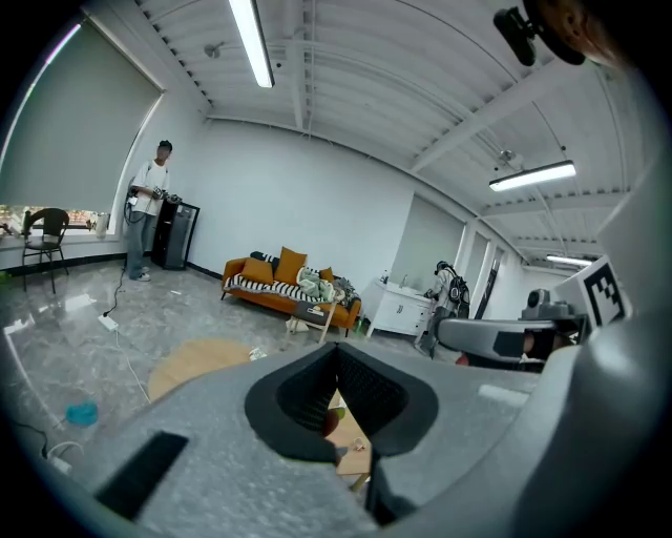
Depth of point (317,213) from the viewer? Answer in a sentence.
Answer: Point (317,213) appears at a camera distance of 92.2 in.
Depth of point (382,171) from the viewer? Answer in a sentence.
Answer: Point (382,171) appears at a camera distance of 95.0 in.
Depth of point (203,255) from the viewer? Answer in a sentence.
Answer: Point (203,255) appears at a camera distance of 84.3 in.
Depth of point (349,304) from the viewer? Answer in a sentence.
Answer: Point (349,304) appears at a camera distance of 77.7 in.
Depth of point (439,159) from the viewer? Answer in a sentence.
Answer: Point (439,159) appears at a camera distance of 77.1 in.
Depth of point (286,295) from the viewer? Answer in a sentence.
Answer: Point (286,295) appears at a camera distance of 69.9 in.
